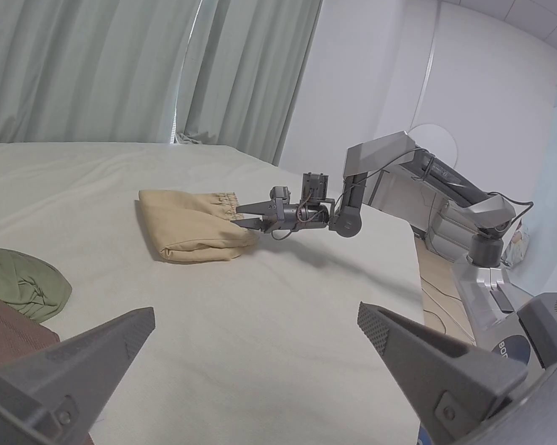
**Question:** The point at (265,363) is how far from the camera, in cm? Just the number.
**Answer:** 25.8

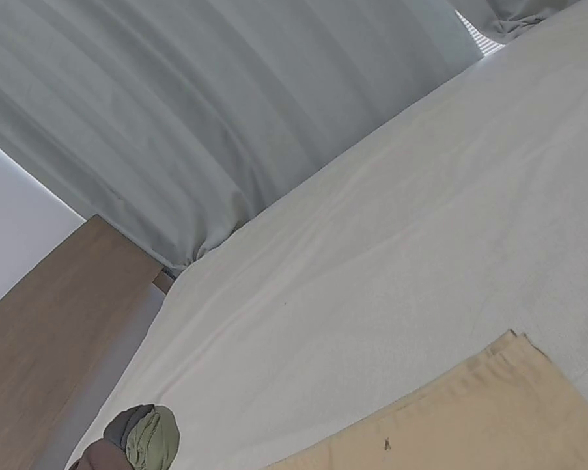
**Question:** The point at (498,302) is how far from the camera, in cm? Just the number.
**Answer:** 28.5

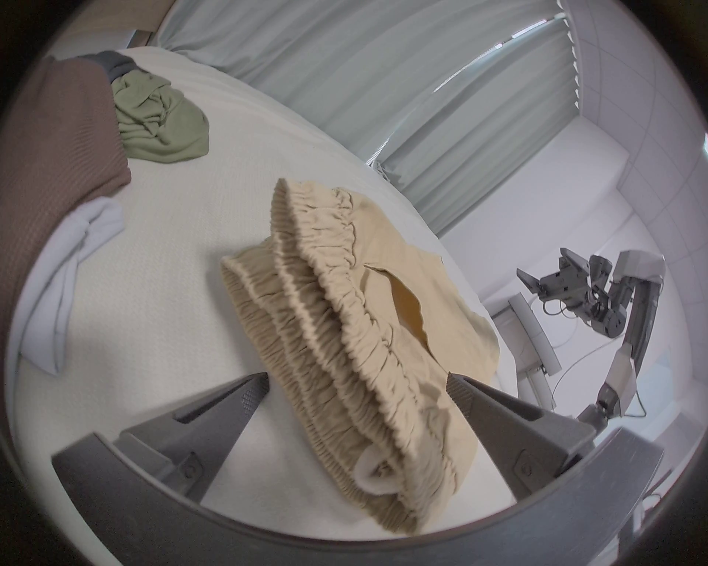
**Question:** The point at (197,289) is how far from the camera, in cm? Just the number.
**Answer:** 7.3

